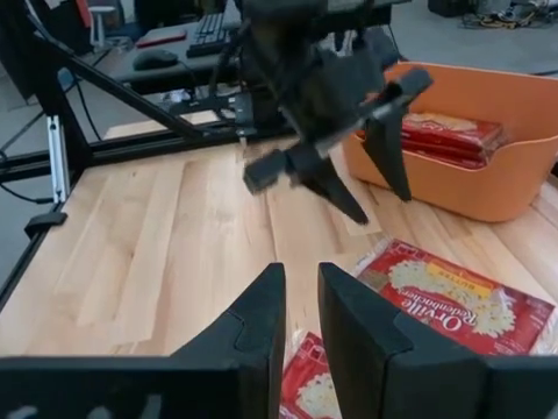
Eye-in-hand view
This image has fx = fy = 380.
| farther target (the basket located at 531,168, the spot at 321,211) | spot at 321,211 |
| 3D dist the spot at 479,262 to the basket located at 531,168 (inches) | 4.3 |
| the spot at 91,175 rearward offset from the spot at 479,262 (inches) | 10.7 |
| the spot at 178,328/the spot at 278,161 farther from lens | spot at 178,328 |
| depth to the spot at 485,38 (inches) | 146.1 |
| true distance the spot at 178,328 to the spot at 321,211 (inches) | 9.4 |
| d(the spot at 278,161, the spot at 548,307) (inches) | 11.3 |
| measured depth of the spot at 548,307 (inches) | 14.0 |
